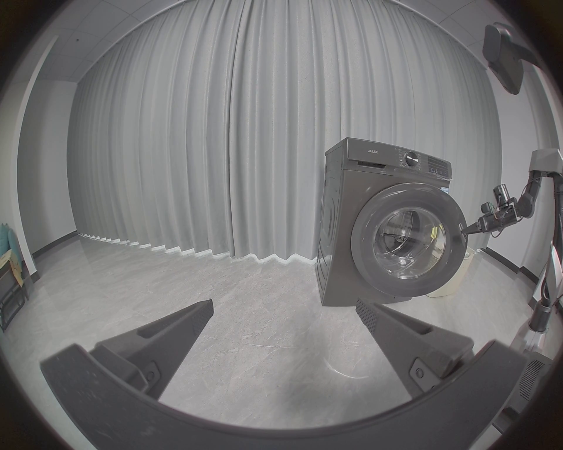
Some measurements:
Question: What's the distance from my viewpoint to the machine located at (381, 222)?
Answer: 21.8 inches

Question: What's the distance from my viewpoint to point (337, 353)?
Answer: 20.0 inches

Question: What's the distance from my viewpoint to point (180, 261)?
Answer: 45.0 inches

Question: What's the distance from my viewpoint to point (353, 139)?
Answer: 19.3 inches

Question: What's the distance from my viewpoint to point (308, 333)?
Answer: 24.3 inches

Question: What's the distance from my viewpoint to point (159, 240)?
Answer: 50.2 inches

